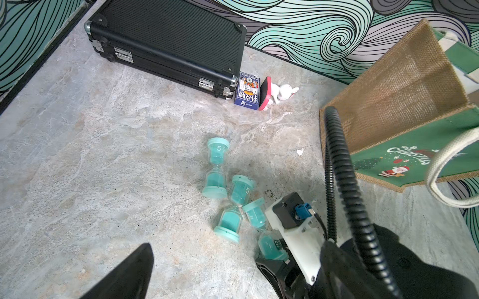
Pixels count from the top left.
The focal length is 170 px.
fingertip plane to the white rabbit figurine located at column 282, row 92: 0.39m
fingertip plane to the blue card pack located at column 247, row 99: 0.35m
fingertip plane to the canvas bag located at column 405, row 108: 0.22m
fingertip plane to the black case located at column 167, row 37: 0.35m
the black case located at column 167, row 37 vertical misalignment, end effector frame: up 0.13m
